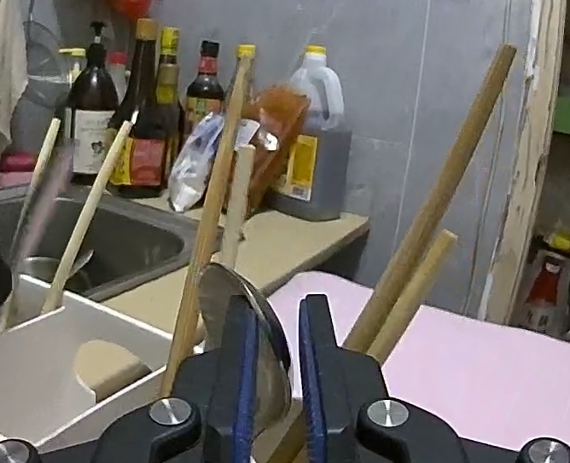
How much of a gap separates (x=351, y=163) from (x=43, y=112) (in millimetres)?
523

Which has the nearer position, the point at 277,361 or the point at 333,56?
the point at 277,361

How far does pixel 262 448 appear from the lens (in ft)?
0.38

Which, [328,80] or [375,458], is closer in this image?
[375,458]

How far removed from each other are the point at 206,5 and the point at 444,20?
16.43 inches

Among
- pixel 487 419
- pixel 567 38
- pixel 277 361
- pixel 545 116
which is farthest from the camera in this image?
pixel 567 38

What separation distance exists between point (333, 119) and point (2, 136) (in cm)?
49.3

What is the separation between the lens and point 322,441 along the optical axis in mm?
81

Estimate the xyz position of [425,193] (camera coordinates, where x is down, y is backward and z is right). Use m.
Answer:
(-0.054, -0.776, 0.212)

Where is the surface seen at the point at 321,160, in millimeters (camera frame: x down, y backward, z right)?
(-99, -733, 51)

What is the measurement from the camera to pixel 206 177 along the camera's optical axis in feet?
2.40

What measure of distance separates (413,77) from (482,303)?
0.37m

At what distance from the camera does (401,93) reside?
75.7 centimetres

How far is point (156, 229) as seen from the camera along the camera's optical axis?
0.66 metres

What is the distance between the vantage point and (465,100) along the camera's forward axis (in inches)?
28.35

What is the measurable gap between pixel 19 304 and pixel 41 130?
2.364 feet

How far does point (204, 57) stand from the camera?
0.83 metres

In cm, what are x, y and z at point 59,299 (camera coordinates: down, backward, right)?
(2.8, -18.7, -8.6)

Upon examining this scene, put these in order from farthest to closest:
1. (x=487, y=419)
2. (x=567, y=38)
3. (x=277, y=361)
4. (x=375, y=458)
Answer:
(x=567, y=38) > (x=487, y=419) > (x=277, y=361) > (x=375, y=458)

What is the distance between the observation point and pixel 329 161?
74.4cm

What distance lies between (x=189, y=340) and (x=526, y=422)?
273 millimetres

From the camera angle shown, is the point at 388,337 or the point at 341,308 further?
the point at 341,308

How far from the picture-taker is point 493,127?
714 millimetres
